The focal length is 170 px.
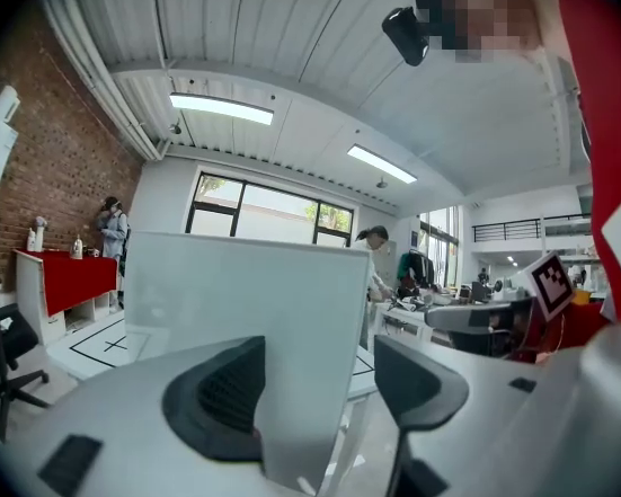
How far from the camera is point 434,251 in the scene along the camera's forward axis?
515.4cm

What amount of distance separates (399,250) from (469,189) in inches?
93.22

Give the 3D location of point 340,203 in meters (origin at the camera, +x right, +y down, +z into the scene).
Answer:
(0.707, -1.067, 3.898)

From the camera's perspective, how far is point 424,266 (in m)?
4.030

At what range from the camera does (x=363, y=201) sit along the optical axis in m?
3.897

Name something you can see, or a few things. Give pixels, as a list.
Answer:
- door (254, 305)

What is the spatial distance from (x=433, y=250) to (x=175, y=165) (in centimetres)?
747.3

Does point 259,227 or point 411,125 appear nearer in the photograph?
point 411,125

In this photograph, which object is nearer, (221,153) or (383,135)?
(383,135)

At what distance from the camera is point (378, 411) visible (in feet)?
0.938

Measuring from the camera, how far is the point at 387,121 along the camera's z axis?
1706mm

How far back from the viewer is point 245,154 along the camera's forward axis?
2900mm

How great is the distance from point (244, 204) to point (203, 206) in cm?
78.3

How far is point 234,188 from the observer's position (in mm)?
3206

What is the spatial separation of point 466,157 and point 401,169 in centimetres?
109.2

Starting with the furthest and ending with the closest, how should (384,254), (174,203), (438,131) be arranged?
1. (384,254)
2. (174,203)
3. (438,131)

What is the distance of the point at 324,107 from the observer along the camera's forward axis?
152.0 centimetres

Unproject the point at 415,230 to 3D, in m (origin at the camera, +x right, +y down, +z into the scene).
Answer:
(3.210, -0.585, 4.689)
